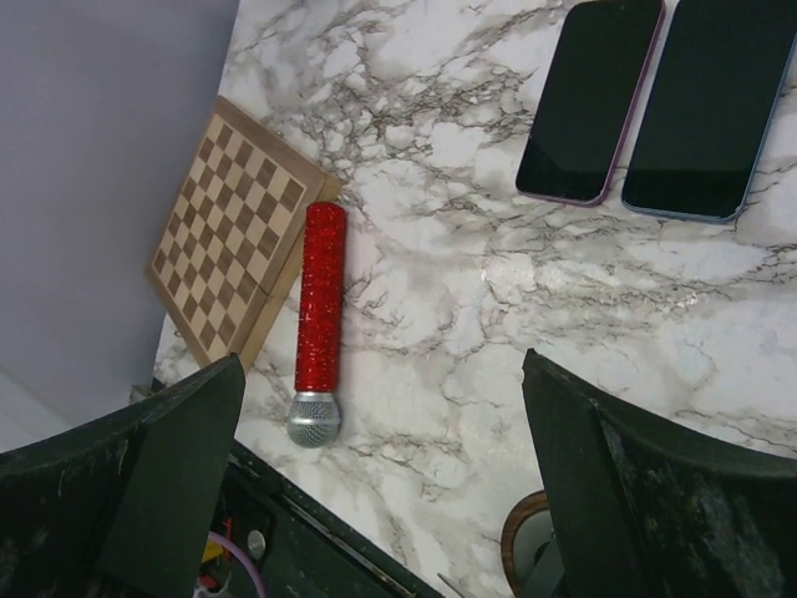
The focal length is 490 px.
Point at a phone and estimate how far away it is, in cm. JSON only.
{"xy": [726, 55], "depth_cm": 29.5}
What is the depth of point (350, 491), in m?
0.46
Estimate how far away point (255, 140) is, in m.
0.59
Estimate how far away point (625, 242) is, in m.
0.33
